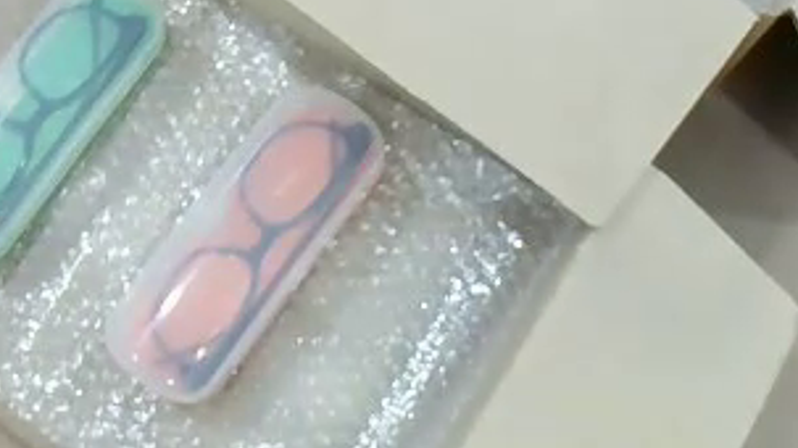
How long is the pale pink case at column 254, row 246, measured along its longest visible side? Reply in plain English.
I'd guess 168 mm.

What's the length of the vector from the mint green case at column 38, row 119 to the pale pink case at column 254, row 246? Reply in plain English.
It's about 123 mm.

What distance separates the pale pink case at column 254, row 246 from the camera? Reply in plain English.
I'd say 456 mm.

